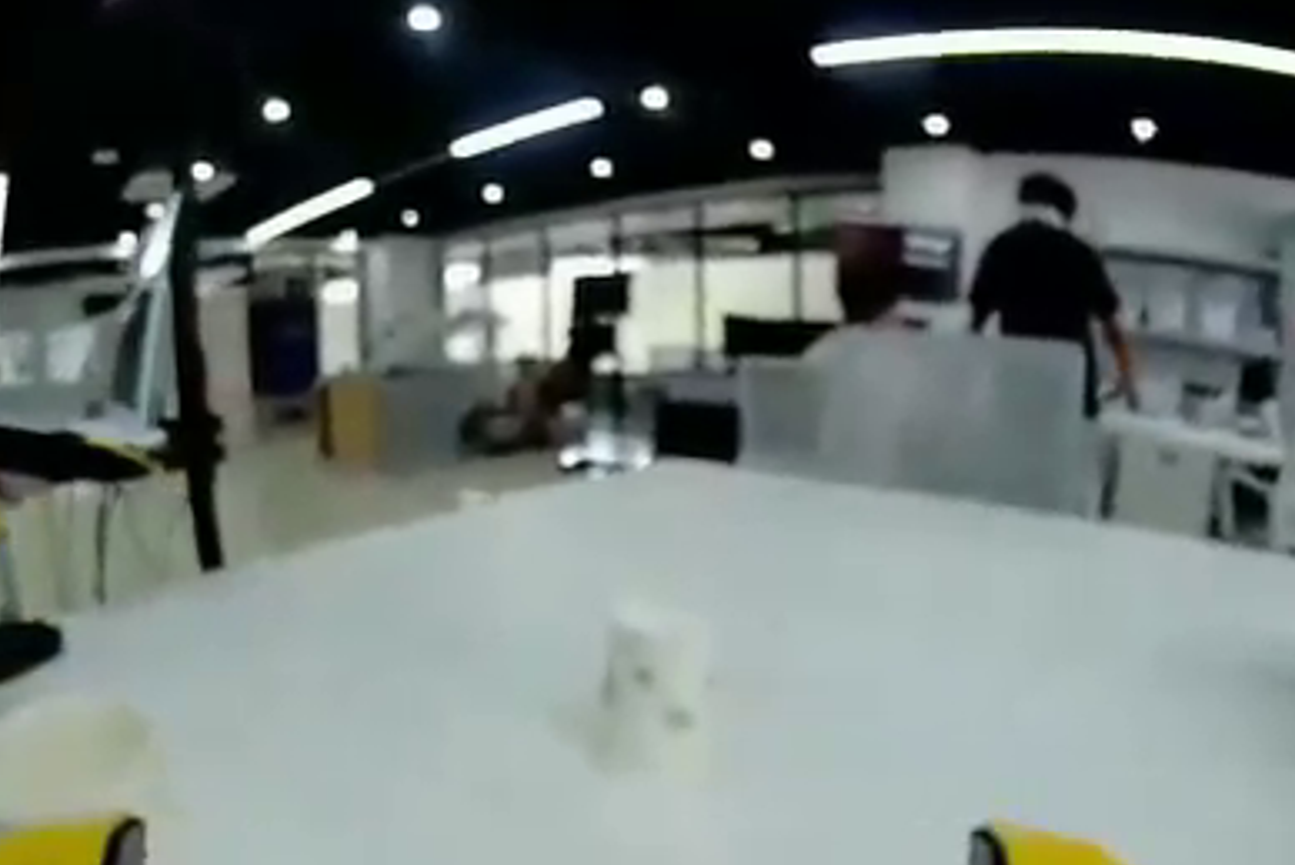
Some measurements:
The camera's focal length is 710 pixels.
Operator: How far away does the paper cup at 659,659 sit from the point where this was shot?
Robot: 32.9 cm or so.
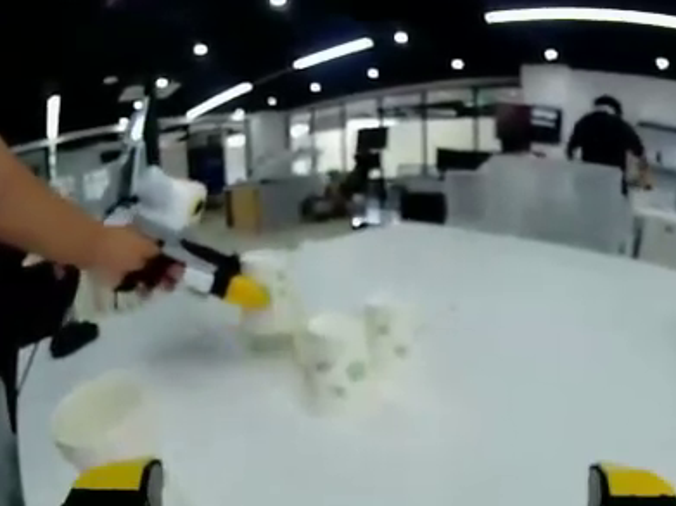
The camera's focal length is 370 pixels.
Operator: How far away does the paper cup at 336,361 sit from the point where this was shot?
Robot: 30.7 cm or so.
